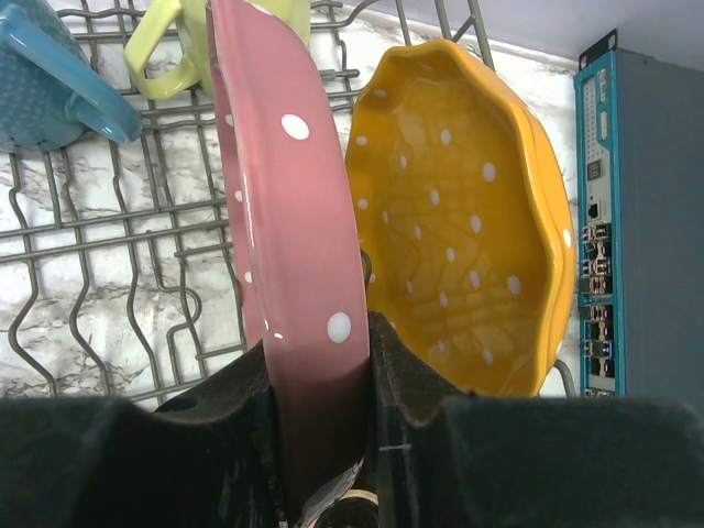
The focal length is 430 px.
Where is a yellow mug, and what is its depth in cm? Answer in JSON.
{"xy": [199, 54], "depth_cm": 25.1}
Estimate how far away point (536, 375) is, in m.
0.157
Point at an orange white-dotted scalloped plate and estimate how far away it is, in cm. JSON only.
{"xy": [458, 187], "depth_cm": 20.6}
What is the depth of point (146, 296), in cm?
28.5
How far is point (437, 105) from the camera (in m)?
0.206
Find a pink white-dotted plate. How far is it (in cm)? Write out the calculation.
Pixel: (297, 200)
Opposite edges: (250, 261), (358, 241)
Apparent size = √((358 − 250)² + (261 − 241)²) = 110 px
Actual size ≈ 2.5 cm
Distance from the camera = focal length × actual size / apparent size = 430 × 2.5 / 110 = 9.8 cm
